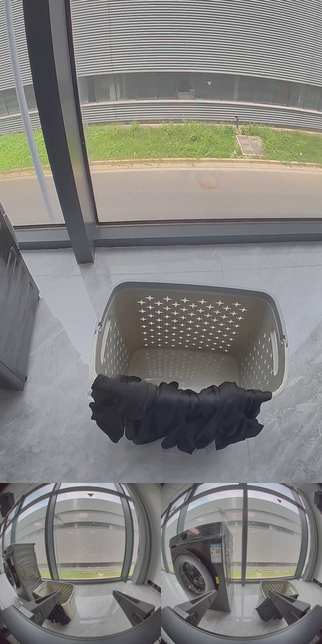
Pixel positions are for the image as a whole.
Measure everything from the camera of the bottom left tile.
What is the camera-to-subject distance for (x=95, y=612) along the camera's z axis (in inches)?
19.19

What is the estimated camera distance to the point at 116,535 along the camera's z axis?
0.829 metres

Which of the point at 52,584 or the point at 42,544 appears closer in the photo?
the point at 52,584

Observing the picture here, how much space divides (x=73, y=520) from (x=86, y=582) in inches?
47.35

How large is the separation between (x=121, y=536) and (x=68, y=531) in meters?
1.019

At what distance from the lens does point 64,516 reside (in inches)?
30.81

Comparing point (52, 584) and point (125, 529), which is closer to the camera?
point (52, 584)

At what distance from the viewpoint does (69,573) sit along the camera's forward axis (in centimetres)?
111.6

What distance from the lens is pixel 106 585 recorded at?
3.137 feet

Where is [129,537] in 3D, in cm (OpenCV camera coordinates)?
(90.3, -49.6, 72.7)

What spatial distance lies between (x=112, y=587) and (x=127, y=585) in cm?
36.3

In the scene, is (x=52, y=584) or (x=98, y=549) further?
(x=98, y=549)

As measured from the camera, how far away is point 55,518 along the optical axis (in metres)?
0.800

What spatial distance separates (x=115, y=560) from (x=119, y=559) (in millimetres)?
94

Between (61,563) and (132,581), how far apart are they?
60.67 inches

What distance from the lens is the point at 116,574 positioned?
1063 mm

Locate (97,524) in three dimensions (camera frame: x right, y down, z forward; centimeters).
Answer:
(28.6, -68.0, 80.3)

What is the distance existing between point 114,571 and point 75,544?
98.7 centimetres

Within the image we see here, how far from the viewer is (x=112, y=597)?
0.662 m

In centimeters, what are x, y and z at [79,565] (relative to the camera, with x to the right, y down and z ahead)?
(-2.6, 3.9, 104.9)

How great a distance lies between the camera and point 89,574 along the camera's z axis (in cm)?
109.0
